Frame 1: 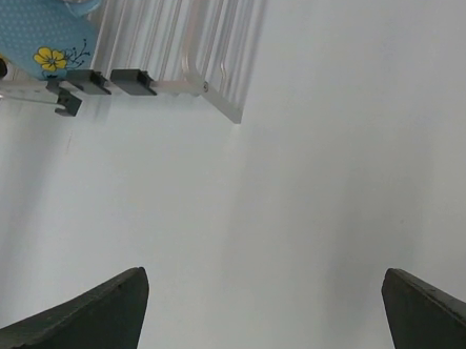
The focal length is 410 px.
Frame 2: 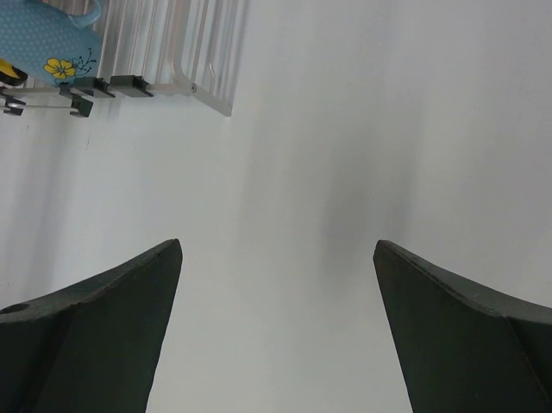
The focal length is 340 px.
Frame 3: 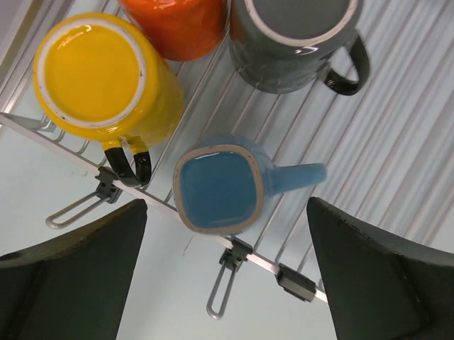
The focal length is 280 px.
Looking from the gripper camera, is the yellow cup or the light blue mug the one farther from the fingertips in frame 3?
the yellow cup

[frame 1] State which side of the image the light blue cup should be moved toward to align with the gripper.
right

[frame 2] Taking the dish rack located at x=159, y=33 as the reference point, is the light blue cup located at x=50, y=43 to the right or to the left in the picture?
left

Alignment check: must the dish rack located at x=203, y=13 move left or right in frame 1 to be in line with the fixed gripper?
right

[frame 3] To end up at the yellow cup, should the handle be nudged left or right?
left

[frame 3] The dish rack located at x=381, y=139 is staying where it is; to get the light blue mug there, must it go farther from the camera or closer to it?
farther

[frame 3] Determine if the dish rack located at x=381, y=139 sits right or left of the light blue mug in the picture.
right

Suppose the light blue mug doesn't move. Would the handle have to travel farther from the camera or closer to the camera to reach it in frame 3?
closer

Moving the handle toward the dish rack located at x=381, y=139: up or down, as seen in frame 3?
down

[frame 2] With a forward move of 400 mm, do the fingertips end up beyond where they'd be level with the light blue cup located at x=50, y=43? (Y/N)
Y

